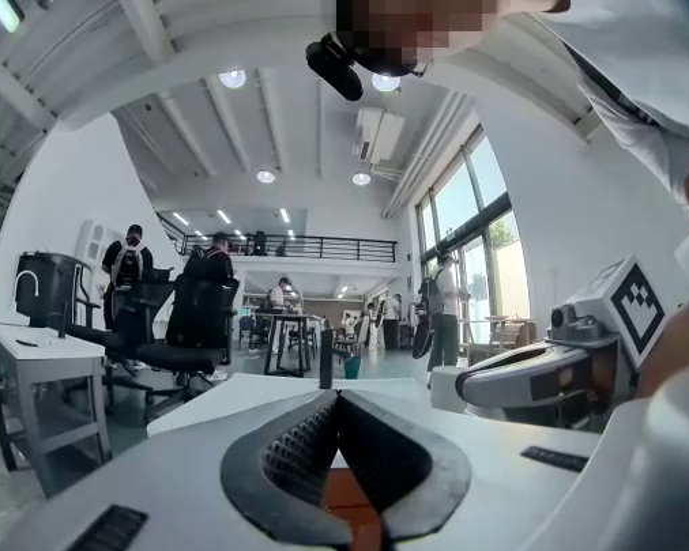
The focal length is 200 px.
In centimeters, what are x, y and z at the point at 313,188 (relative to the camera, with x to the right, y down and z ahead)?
(-61.0, -177.5, 398.3)

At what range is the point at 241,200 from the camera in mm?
3703

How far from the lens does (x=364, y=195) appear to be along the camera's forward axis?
4158mm

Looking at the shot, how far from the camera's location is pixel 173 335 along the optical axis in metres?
1.255

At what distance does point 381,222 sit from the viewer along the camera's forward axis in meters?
4.166

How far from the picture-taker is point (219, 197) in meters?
3.638

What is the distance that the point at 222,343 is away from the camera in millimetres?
1281

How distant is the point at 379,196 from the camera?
421.0 cm

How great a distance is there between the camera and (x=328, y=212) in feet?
13.077

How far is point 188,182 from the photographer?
3.557 m

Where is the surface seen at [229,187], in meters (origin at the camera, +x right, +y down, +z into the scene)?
(-2.318, -1.837, 3.691)
